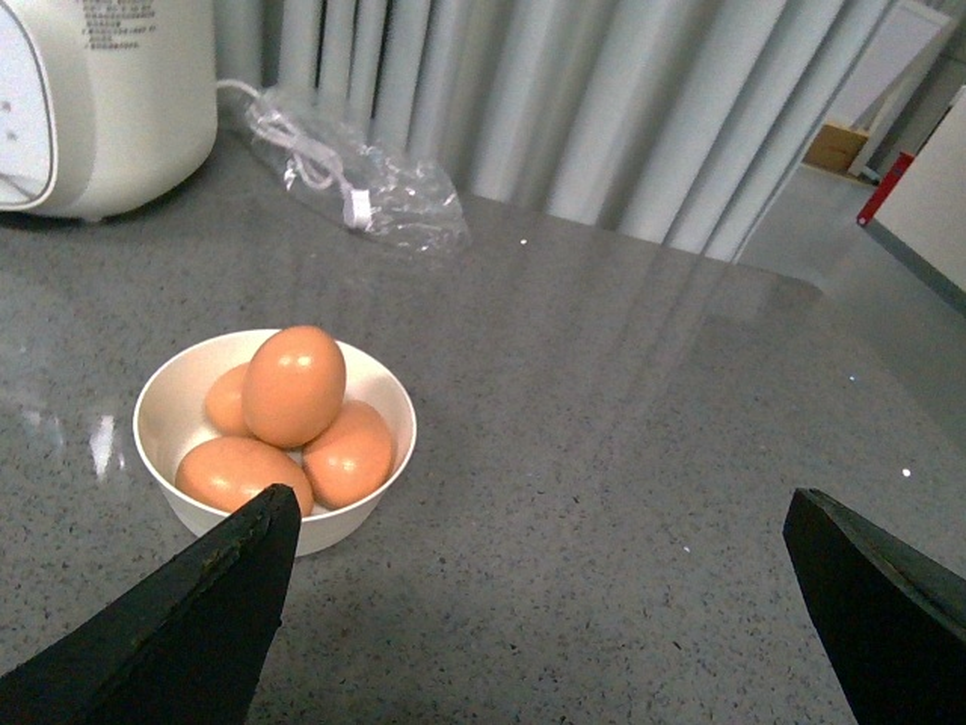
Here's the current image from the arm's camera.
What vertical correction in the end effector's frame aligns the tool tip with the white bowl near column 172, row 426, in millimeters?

89 mm down

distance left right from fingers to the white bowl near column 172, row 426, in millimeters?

150 mm left

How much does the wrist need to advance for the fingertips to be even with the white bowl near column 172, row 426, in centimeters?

14.7 cm

